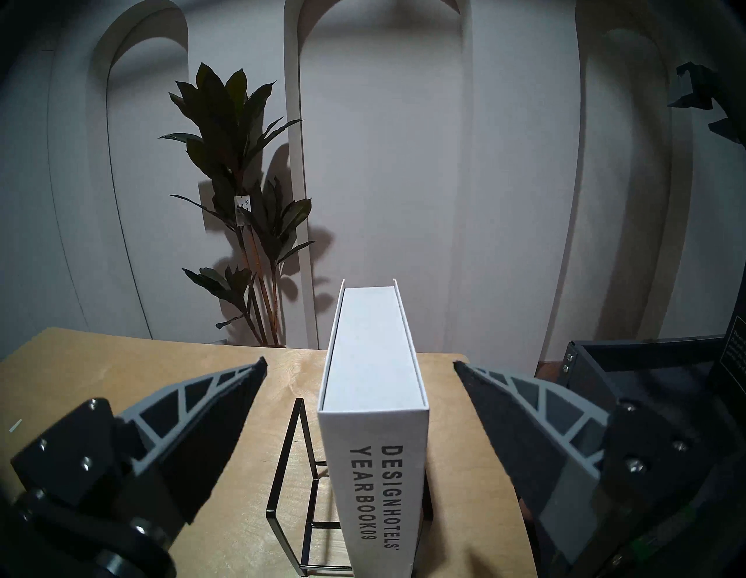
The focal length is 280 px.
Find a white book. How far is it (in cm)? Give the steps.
Pixel: (373, 404)
Endpoints: (320, 430), (428, 430)
Size in the image = 428 - 320 = 108 px
Physical size ≈ 4.5 cm
Depth = focal length · physical size / size in the image = 280 · 4.5 / 108 = 11.7 cm
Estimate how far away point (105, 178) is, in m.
1.469
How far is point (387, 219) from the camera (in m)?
1.489
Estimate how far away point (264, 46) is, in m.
1.070
